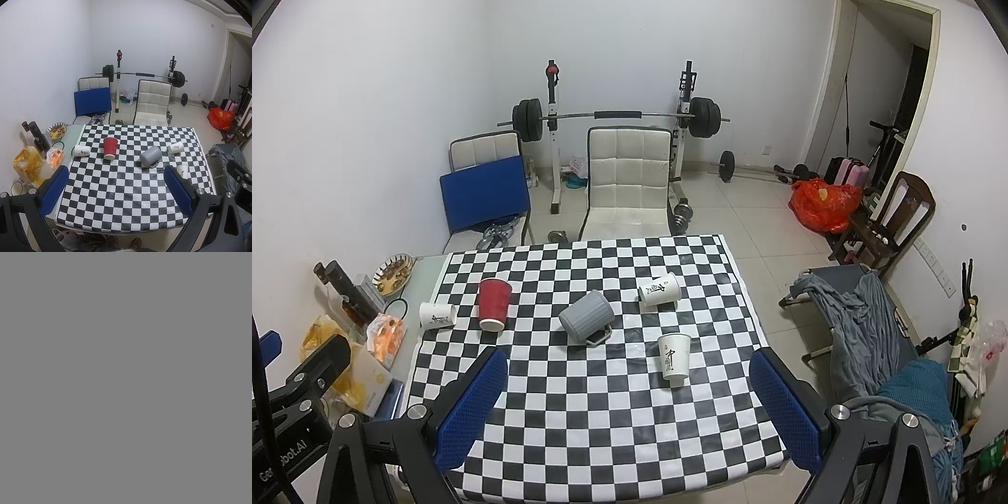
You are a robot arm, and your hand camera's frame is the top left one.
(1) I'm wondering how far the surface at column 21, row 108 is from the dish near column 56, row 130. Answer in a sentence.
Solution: I'd say 34.7 cm.
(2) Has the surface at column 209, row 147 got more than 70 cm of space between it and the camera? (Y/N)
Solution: Y
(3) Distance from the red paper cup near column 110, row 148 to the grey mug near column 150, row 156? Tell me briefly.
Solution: Approximately 22.6 cm.
